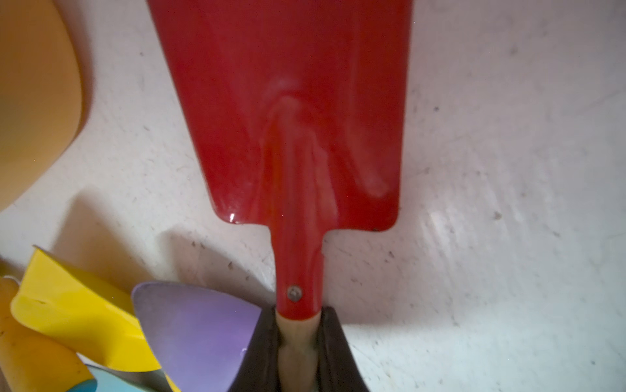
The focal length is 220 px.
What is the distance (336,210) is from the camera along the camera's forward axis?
0.077 meters

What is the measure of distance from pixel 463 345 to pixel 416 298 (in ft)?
0.086

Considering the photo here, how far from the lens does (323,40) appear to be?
0.061 meters

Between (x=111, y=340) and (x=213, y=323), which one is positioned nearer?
(x=213, y=323)

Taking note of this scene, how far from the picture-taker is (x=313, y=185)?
0.073 m

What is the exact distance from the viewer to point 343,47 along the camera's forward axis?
6.1cm

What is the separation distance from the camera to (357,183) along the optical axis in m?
0.074

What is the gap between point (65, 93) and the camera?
81mm

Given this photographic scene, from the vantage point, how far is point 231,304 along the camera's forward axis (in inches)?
3.93

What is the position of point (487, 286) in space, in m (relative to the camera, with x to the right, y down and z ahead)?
(0.065, 0.030, 0.077)

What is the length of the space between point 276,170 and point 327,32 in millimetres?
39

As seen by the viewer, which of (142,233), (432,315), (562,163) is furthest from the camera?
(142,233)

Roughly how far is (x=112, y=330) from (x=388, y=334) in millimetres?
157

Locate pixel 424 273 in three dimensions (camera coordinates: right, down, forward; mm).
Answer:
(45, 27, 82)

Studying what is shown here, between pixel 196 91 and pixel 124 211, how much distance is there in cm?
7.3

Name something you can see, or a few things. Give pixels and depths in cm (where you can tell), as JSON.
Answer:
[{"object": "table", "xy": [508, 153], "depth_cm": 6.3}, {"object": "glossy red metal shovel", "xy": [288, 118]}]

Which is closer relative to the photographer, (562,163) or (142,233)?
(562,163)

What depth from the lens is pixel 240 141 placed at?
2.95 inches
